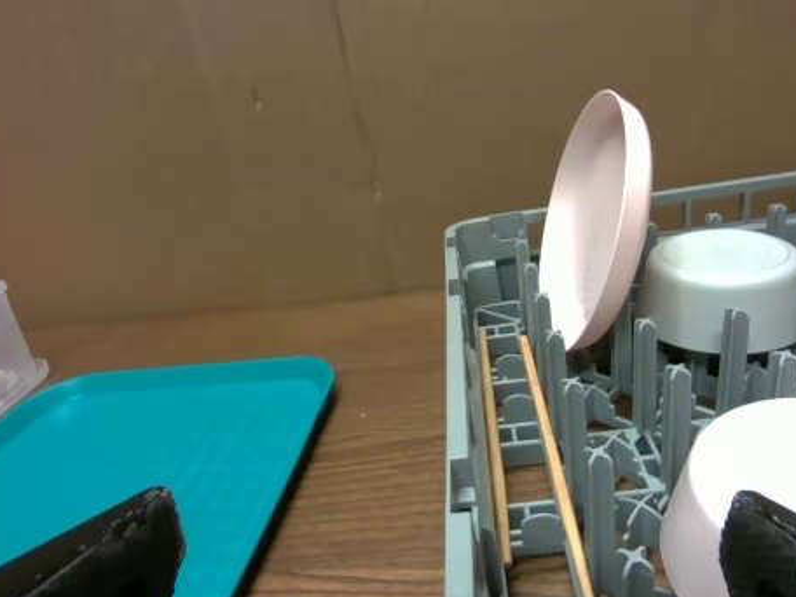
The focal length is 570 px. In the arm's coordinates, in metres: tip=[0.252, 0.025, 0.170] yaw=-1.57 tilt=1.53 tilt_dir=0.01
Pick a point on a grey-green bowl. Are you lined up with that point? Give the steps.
Grey-green bowl: pixel (725, 287)
Spot straight below the gripper: below the image
Error right in the image: about 0.156 m
Error up in the image: about 0.249 m
Image right, in the arm's axes = (cos(yaw), sin(yaw)) = (cos(-1.57), sin(-1.57)) = (0.001, -1.000)
Image up, in the arm's axes = (-sin(yaw), cos(yaw)) = (1.000, 0.001)
Move = error right * image right + error up * image up = 0.156 * (0.001, -1.000) + 0.249 * (1.000, 0.001) = (0.249, -0.156) m
Target = tip + move = (0.252, 0.025) + (0.249, -0.156) = (0.501, -0.131) m
Distance to move = sqrt(0.249^2 + (-0.156)^2) = 0.294 m
Lined up (within 0.02 m)? 0.294 >= 0.02, so no
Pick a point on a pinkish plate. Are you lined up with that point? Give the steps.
Pinkish plate: pixel (604, 208)
Spot straight below the gripper: below the image
Error right in the image: about 0.105 m
Error up in the image: about 0.346 m
Image right, in the arm's axes = (cos(yaw), sin(yaw)) = (cos(-1.57), sin(-1.57)) = (0.001, -1.000)
Image up, in the arm's axes = (-sin(yaw), cos(yaw)) = (1.000, 0.001)
Move = error right * image right + error up * image up = 0.105 * (0.001, -1.000) + 0.346 * (1.000, 0.001) = (0.346, -0.105) m
Target = tip + move = (0.252, 0.025) + (0.346, -0.105) = (0.598, -0.080) m
Distance to move = sqrt(0.346^2 + (-0.105)^2) = 0.362 m
Lined up (within 0.02 m)? 0.362 >= 0.02, so no
